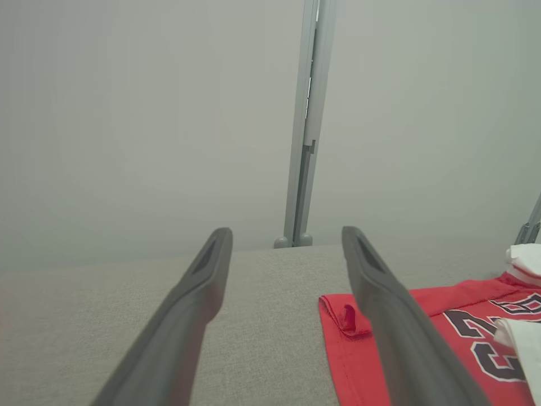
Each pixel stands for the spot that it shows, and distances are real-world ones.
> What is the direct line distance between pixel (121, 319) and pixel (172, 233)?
0.381 m.
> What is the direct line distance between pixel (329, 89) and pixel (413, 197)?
0.424 m.
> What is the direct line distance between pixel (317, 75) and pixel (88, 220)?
0.573 m.
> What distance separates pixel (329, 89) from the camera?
0.629 m.
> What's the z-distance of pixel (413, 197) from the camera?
0.810 m.
